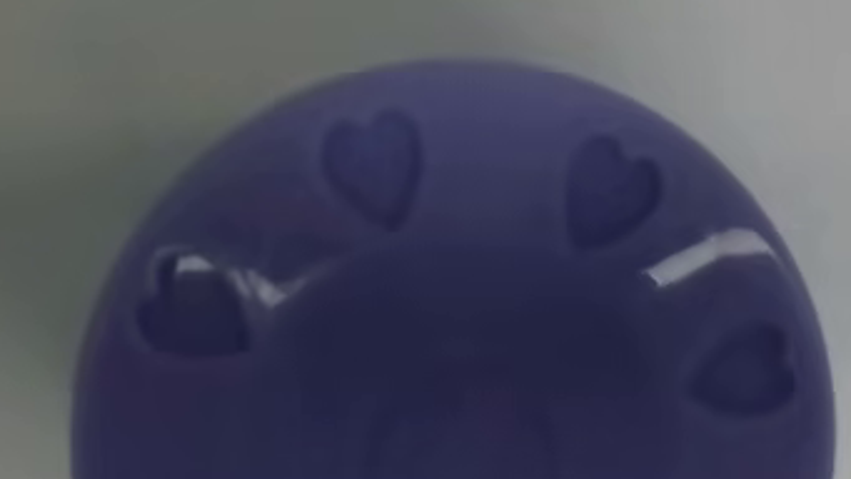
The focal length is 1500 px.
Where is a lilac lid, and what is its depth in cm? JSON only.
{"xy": [452, 400], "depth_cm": 14.7}
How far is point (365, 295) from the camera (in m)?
0.14
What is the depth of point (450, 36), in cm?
19.7
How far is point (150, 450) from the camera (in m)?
0.15
